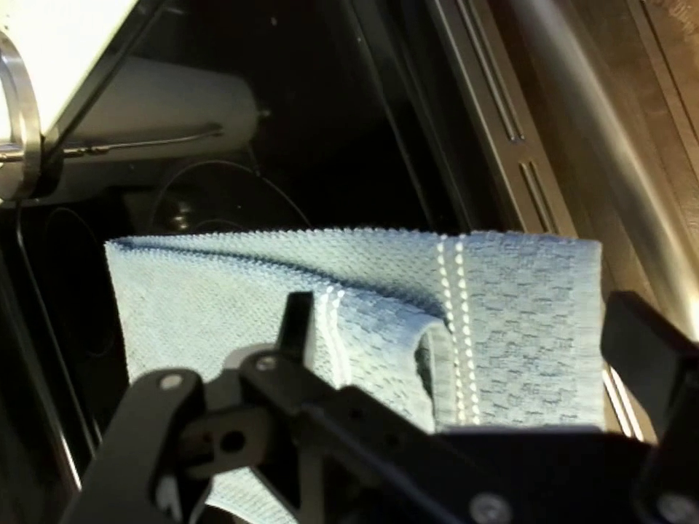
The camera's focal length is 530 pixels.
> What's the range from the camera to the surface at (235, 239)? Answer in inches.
13.4 inches
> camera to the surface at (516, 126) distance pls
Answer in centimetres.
29.1 centimetres
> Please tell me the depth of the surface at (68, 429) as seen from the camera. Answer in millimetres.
585 millimetres
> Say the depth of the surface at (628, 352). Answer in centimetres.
14.2 centimetres
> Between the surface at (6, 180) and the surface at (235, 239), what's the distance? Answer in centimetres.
35.2 centimetres
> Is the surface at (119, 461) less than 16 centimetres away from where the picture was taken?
yep
